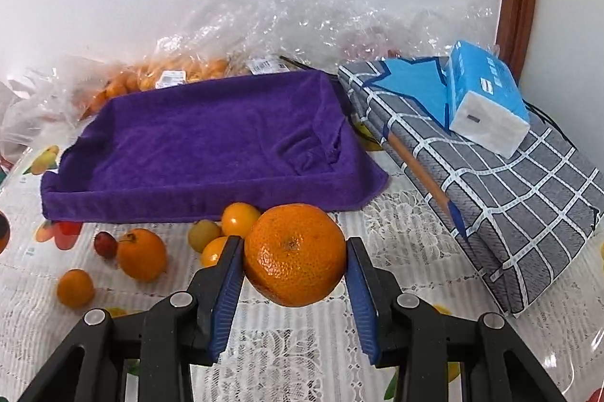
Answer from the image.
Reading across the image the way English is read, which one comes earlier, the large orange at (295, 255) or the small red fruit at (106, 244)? the small red fruit
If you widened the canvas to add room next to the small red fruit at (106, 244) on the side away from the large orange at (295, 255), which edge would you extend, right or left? left
